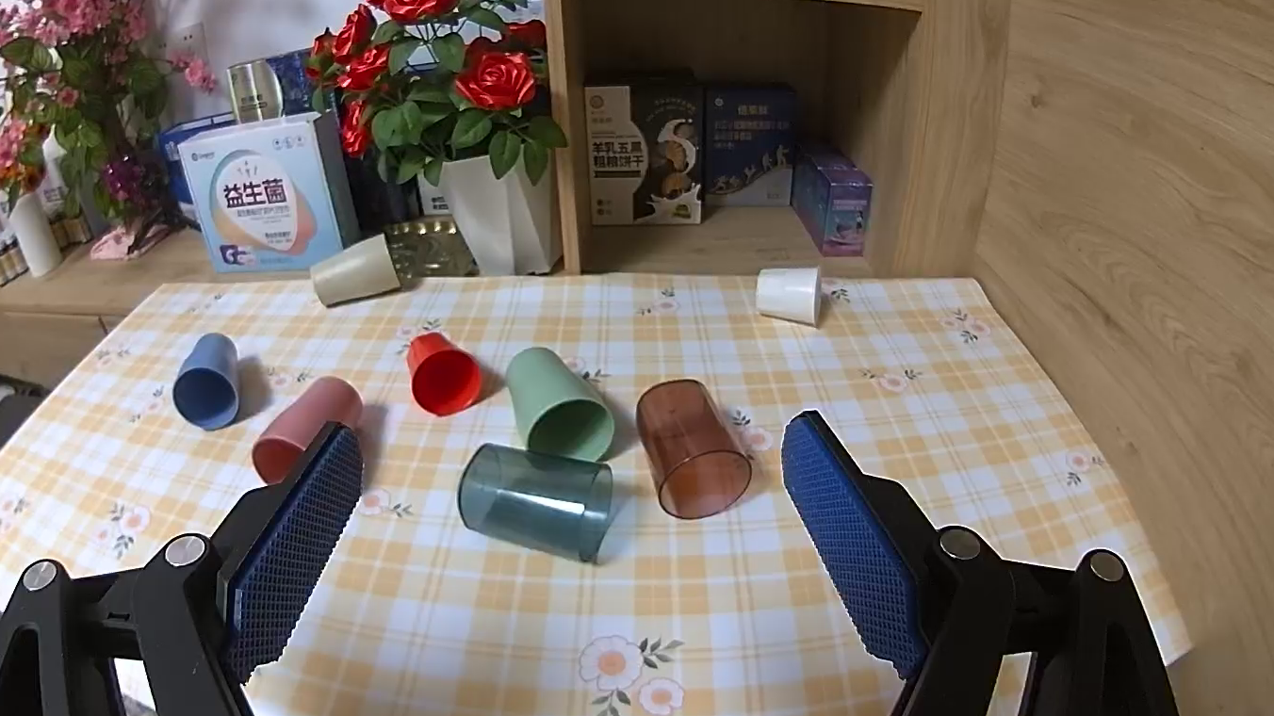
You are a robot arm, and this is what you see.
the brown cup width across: 6.2 cm.
